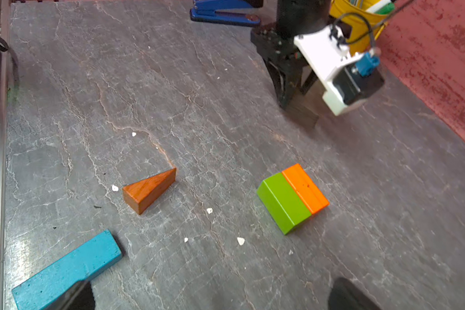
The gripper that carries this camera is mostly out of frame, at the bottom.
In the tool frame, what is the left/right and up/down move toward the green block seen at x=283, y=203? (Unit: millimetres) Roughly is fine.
right 87 mm; down 102 mm
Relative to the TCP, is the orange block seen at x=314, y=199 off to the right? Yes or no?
yes
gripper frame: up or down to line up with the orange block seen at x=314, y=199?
down
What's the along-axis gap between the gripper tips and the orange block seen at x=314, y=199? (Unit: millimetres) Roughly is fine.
~196 mm
